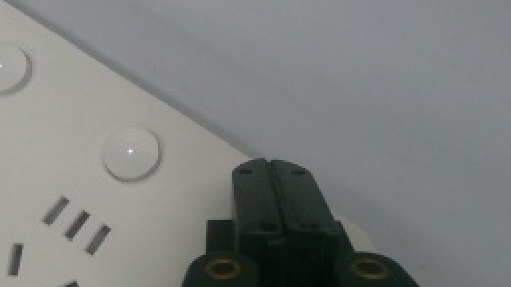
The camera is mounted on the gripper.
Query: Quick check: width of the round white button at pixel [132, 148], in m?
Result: ~0.013 m
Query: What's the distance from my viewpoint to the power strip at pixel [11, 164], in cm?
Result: ~10.7 cm
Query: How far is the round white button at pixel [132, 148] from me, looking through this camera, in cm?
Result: ~10.9 cm
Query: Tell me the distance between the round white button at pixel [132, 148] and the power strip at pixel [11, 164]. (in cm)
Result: ~3.0 cm
